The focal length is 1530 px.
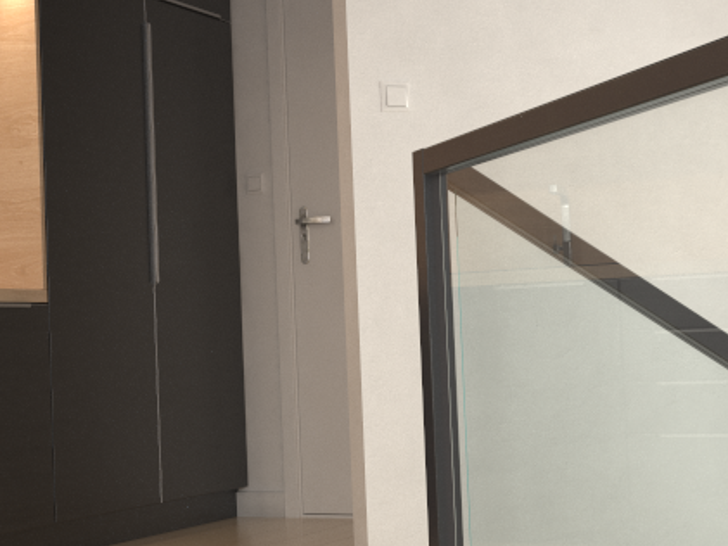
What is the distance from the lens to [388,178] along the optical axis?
12.9ft

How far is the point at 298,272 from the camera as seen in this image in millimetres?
5768

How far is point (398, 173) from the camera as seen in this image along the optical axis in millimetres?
3936

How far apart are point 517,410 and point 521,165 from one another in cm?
41

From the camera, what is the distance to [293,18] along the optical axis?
5.80 meters

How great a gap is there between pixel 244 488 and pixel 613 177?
12.5ft

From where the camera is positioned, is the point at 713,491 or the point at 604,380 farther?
the point at 604,380

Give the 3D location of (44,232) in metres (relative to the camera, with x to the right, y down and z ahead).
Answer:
(-1.01, -0.13, 4.79)

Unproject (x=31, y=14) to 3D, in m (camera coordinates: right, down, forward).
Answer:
(-1.05, -0.82, 4.82)

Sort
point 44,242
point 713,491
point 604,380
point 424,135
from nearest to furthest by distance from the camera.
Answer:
point 713,491 < point 604,380 < point 424,135 < point 44,242

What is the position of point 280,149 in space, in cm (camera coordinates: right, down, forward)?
(-32, -47, 580)

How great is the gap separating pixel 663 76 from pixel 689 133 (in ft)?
0.28

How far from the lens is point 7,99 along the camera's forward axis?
15.9 feet

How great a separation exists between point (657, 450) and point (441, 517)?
0.80 m

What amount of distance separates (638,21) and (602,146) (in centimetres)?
201

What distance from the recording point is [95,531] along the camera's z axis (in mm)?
5028

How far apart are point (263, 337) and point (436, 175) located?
2993 millimetres

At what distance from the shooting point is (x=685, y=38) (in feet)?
13.9

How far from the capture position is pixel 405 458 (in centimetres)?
390

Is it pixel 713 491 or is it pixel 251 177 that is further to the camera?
pixel 251 177

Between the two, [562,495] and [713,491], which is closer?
[713,491]

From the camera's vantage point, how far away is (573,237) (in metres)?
2.38

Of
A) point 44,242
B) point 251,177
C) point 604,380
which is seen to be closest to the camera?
point 604,380
